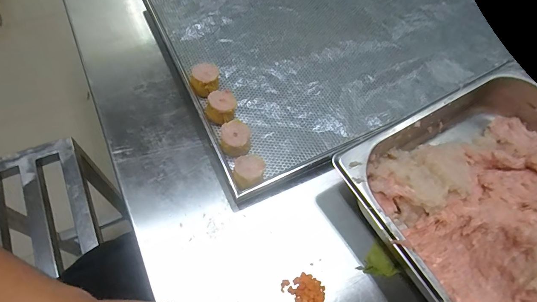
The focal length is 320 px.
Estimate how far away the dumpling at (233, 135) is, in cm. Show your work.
Edges: (235, 118), (235, 157)
True span ≈ 5.0 cm
Span in pixels = 157 - 118 = 39 px
Depth = focal length × true span / span in pixels = 320 × 5.0 / 39 = 41.0 cm
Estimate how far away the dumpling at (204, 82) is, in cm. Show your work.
Edges: (204, 62), (204, 98)
True span ≈ 5.0 cm
Span in pixels = 98 - 62 = 36 px
Depth = focal length × true span / span in pixels = 320 × 5.0 / 36 = 44.4 cm
